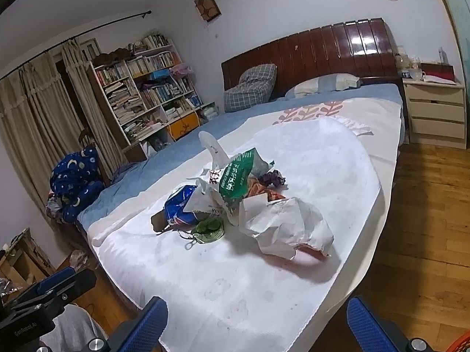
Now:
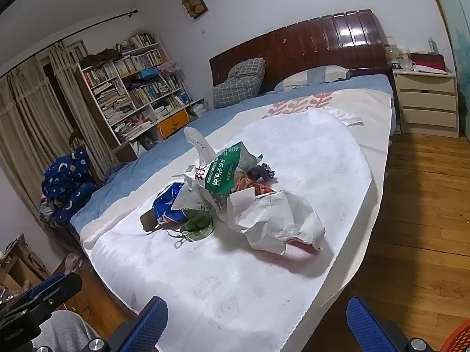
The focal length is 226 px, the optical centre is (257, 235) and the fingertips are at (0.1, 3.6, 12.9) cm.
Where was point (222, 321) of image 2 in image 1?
[231, 322]
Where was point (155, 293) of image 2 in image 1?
[159, 293]
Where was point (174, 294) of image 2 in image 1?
[183, 295]
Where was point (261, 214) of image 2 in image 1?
[273, 220]
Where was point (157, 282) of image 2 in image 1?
[167, 282]
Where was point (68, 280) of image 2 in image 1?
[82, 276]
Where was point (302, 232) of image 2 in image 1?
[312, 239]
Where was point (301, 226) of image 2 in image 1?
[311, 233]
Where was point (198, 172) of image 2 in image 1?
[213, 176]
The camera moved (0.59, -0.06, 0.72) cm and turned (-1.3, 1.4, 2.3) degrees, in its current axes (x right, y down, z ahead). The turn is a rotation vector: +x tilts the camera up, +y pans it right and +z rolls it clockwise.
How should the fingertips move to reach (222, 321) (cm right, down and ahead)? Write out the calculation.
Same point in image 1: (231, 322)
Lens distortion: small
With the camera's turn undone = (231, 322) rotated by (1.3, -1.4, -2.3) degrees = (229, 317)
Disparity in x = 229 − 222 = 7 px, too small to triangulate
Depth ≈ 20.5 cm
Right of the camera ≈ -3.3 cm
Down from the camera ≈ 8.2 cm
Offset = (right, down, depth) − fingertips = (-3.3, 8.2, 20.5) − (0.1, 3.6, 12.9) = (-3.4, 4.6, 7.6) cm
If I closed now, would that point be between the fingertips? no
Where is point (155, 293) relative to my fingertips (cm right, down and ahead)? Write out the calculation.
Same point in image 1: (159, 293)
Lens distortion: too large to triangulate
Depth ≈ 24.6 cm
Right of the camera ≈ -12.3 cm
Down from the camera ≈ 7.0 cm
Offset = (right, down, depth) − fingertips = (-12.3, 7.0, 24.6) − (0.1, 3.6, 12.9) = (-12.4, 3.4, 11.7) cm
If I closed now, would that point be between the fingertips? no
